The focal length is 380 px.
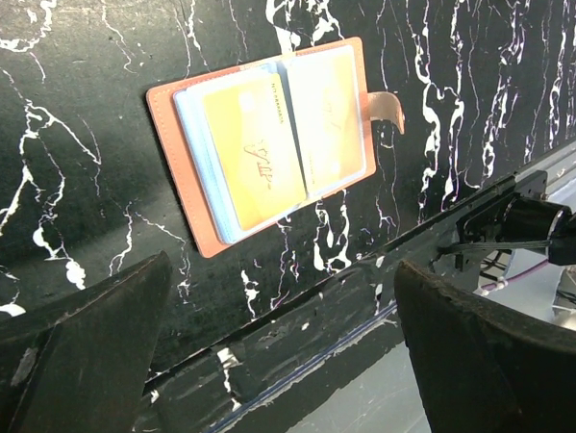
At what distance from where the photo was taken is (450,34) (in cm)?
33.0

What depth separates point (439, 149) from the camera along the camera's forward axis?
1.197 feet

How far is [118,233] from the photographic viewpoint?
208mm

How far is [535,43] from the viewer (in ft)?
1.376

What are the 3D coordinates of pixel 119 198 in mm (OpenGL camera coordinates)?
(-92, 10, -204)

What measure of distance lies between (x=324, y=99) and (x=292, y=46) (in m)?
0.039

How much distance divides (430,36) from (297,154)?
0.171m

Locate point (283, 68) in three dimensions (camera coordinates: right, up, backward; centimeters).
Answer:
(-0.3, 9.1, -23.2)

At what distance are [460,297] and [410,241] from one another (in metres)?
0.287

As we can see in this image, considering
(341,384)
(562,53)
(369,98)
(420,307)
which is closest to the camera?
(420,307)

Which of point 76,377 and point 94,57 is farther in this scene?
point 94,57

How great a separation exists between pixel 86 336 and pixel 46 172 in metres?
0.127

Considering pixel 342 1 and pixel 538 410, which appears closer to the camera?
pixel 538 410

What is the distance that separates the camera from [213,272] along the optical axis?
25.2 cm

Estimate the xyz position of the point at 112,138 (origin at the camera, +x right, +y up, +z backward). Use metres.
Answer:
(-0.091, 0.041, -0.194)

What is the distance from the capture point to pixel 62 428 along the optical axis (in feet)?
0.259

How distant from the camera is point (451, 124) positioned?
0.365 m

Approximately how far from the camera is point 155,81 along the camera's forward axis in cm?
19.9

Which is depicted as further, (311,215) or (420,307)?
(311,215)

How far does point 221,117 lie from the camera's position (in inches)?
8.32

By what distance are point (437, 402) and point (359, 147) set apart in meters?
0.207

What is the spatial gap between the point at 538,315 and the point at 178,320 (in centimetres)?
67.8

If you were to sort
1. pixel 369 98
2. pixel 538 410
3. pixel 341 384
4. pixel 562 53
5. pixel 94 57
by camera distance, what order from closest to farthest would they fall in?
1. pixel 538 410
2. pixel 94 57
3. pixel 369 98
4. pixel 341 384
5. pixel 562 53
